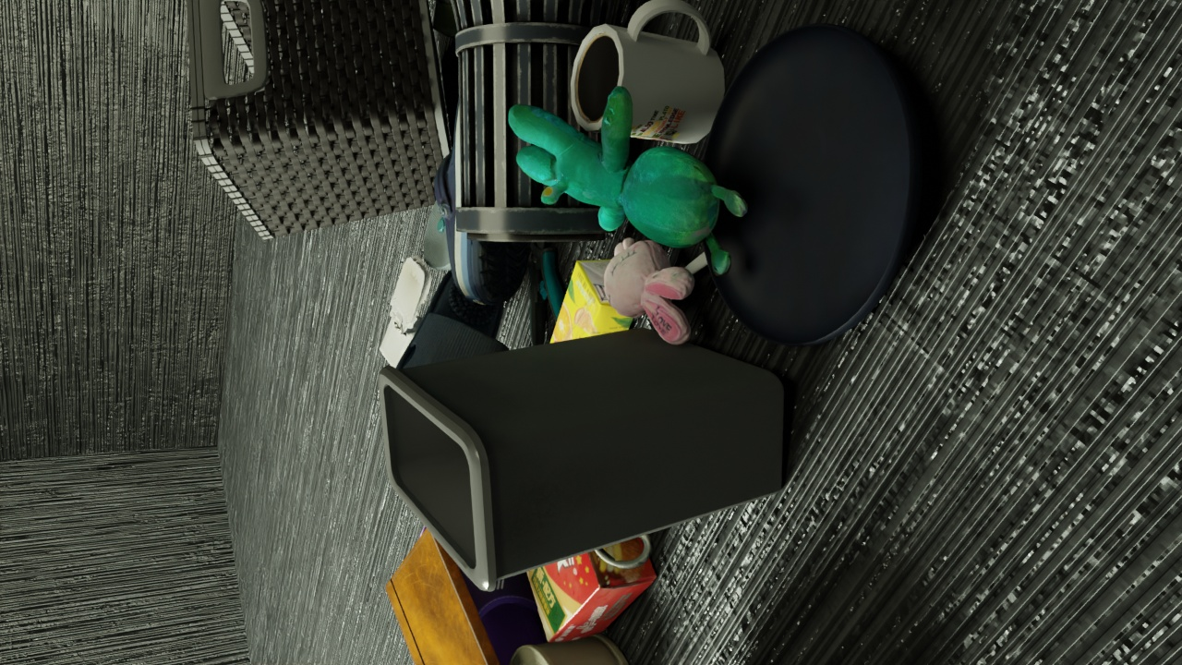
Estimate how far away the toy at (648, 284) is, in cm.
64.9
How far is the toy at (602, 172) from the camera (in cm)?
59.7
